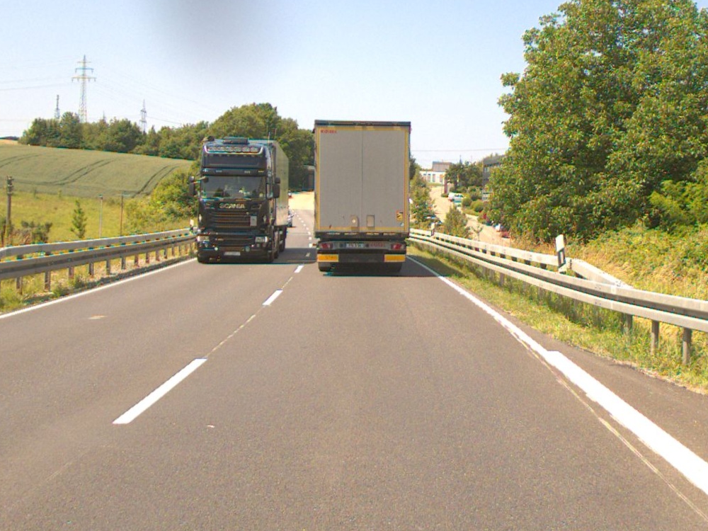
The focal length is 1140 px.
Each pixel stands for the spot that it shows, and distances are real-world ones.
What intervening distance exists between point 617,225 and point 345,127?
17603 mm

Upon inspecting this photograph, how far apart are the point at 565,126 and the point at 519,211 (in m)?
4.70

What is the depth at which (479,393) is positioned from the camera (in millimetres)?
10482

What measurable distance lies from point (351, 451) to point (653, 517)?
7.85ft

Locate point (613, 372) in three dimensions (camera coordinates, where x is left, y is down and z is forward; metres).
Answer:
(-2.70, 1.06, 11.84)

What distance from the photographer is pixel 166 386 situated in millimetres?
11037

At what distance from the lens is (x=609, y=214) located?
44.0 metres

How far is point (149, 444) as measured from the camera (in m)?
8.21

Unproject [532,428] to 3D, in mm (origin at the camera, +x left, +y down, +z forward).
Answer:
(-1376, 1198, 8793)

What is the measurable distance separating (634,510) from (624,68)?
4126cm

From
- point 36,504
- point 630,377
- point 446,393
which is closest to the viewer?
point 36,504

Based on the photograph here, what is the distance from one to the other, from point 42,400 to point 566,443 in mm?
4581

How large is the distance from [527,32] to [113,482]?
142 feet

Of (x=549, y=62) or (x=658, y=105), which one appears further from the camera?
(x=549, y=62)

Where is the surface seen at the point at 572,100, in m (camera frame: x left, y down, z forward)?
(-8.91, -6.44, 46.05)

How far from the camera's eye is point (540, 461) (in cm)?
765

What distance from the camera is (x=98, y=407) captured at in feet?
32.0

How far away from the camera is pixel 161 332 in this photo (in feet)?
52.9

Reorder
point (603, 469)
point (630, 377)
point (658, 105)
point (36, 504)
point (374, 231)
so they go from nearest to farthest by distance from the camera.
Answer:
point (36, 504), point (603, 469), point (630, 377), point (374, 231), point (658, 105)

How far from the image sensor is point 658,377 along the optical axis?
11.8m

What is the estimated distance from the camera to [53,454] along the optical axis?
785 centimetres

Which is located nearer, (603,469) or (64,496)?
(64,496)
